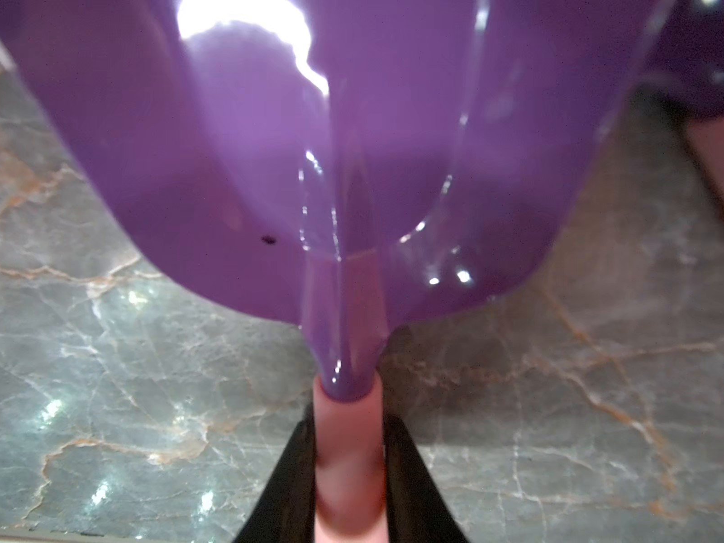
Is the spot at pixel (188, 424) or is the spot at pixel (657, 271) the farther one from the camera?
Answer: the spot at pixel (188, 424)
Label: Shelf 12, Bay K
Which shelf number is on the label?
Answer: The label says shelf 12.
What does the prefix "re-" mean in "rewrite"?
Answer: In "rewrite", the prefix "re-" means "again".
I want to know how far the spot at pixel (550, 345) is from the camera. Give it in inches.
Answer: approximately 3.2 inches
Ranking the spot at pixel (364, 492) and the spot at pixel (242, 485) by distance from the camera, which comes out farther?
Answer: the spot at pixel (242, 485)
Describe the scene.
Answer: A glossy purple shovel-like tool with a pink handle sits between two dark gripper fingers. Below it is a shiny grey marble surface with brownish veins. Part of another purple and pink item shows at the right edge.
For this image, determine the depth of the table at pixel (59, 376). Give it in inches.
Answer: approximately 3.6 inches
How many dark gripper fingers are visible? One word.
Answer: Two
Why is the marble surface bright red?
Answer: The marble surface isn't bright red; it is grey with brownish-orange veins.
